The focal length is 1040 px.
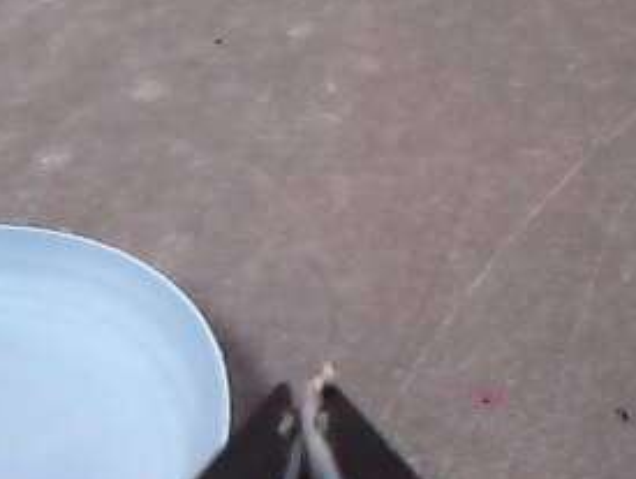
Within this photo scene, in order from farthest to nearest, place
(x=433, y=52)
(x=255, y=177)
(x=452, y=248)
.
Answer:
1. (x=433, y=52)
2. (x=255, y=177)
3. (x=452, y=248)

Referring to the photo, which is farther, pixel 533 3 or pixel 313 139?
pixel 533 3

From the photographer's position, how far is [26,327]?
33.1 centimetres

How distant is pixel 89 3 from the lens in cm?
55.8

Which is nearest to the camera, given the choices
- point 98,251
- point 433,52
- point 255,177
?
point 98,251

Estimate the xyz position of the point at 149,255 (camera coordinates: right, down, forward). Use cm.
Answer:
(-6.0, 0.6, 36.7)

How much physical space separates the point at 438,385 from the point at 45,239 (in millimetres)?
134

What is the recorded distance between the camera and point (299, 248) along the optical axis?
0.364m

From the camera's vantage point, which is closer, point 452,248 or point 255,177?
point 452,248

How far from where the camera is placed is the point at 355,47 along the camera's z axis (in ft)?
1.611

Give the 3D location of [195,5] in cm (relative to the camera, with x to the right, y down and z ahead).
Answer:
(-6.5, -12.3, 54.5)

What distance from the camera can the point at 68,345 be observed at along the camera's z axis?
0.323 metres

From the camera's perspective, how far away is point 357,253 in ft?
1.178

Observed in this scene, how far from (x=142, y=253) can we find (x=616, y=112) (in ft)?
0.654

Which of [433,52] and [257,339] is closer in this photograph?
[257,339]

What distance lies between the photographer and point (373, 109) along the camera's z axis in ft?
1.446

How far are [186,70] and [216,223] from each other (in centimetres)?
12.9

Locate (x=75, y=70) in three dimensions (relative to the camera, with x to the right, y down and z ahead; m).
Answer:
(-0.115, -0.080, 0.492)

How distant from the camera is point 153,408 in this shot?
0.977 ft

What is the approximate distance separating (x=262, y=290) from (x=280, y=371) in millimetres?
40

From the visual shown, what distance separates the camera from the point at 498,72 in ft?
1.502

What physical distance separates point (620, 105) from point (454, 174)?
0.084 m

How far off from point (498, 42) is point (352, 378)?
22.8cm
